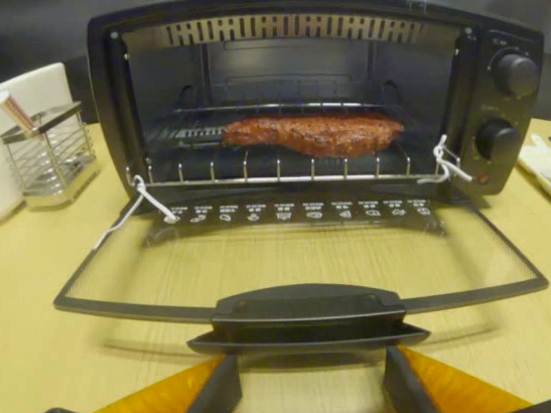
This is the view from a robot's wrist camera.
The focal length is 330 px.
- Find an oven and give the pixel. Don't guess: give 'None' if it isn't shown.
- (502, 96)
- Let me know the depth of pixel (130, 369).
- 166mm
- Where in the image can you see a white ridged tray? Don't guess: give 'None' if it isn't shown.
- None
